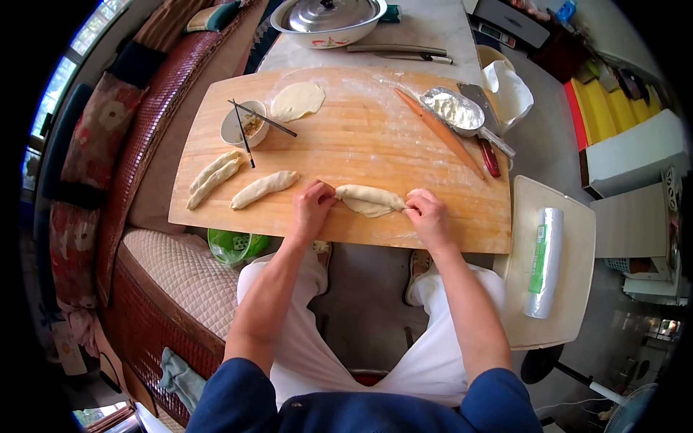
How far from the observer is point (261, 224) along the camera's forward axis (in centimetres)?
47.9

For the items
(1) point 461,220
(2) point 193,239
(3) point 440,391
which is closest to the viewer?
(3) point 440,391

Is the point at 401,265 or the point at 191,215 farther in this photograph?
the point at 401,265

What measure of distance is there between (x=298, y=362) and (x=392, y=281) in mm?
610

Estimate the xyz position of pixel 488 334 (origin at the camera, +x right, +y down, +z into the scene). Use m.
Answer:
(0.213, 0.177, 0.288)

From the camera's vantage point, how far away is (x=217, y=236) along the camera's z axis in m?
0.725

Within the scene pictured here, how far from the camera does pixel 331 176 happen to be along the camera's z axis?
1.569 feet

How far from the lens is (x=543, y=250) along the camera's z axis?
17.18 inches

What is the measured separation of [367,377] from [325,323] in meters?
0.415

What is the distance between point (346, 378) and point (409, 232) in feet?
1.128

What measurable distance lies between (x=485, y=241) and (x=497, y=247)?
40 millimetres

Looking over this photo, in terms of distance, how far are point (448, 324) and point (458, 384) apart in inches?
5.47

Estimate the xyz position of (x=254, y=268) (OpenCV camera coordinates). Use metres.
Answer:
(-0.217, 0.086, 0.419)

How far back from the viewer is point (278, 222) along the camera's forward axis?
481 mm

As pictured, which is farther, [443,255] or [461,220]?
[461,220]

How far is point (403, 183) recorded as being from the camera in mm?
475

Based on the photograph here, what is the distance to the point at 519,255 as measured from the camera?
19.20 inches

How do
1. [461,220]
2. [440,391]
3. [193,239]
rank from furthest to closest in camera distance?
[193,239] → [461,220] → [440,391]

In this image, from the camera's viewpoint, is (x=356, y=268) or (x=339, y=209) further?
(x=356, y=268)

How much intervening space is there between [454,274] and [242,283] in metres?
0.414

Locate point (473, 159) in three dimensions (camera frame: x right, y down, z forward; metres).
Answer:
(0.281, -0.164, 0.477)

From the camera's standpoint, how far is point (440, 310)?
48.8 cm

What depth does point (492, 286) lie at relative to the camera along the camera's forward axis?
367mm
